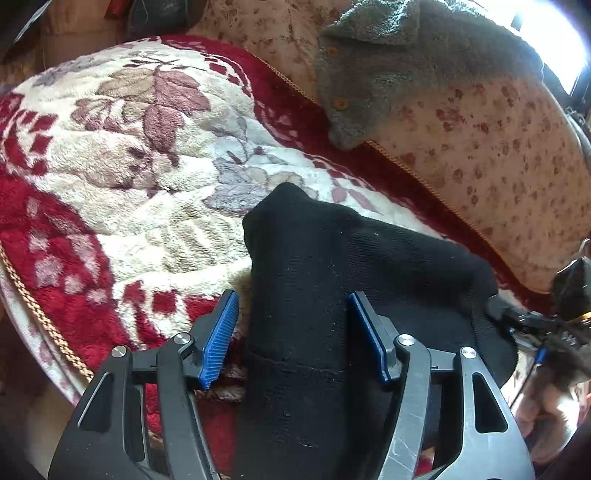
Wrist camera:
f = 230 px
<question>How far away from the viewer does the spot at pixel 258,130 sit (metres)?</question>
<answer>0.317</answer>
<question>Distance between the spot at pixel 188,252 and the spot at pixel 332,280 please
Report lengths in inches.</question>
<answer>4.6</answer>
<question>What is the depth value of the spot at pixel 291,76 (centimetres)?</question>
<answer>35.9</answer>
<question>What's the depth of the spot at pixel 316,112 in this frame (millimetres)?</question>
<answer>364</answer>
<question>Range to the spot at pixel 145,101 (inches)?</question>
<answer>6.9</answer>
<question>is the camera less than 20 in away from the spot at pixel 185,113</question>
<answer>Yes.</answer>
